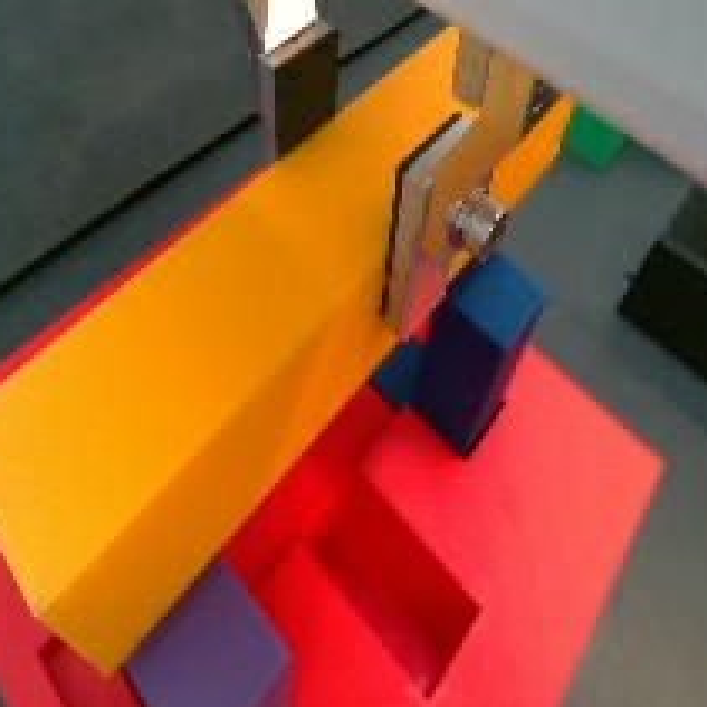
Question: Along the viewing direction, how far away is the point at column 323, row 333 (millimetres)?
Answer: I'd say 116 mm.

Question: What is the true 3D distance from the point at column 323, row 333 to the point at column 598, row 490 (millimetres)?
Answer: ~162 mm

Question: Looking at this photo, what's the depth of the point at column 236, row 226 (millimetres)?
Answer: I'd estimate 122 mm.

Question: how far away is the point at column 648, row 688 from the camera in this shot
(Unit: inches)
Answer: It's about 9.6 in away.

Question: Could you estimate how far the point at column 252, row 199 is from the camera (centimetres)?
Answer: Its depth is about 12.7 cm.

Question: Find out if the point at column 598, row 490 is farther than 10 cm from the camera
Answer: yes

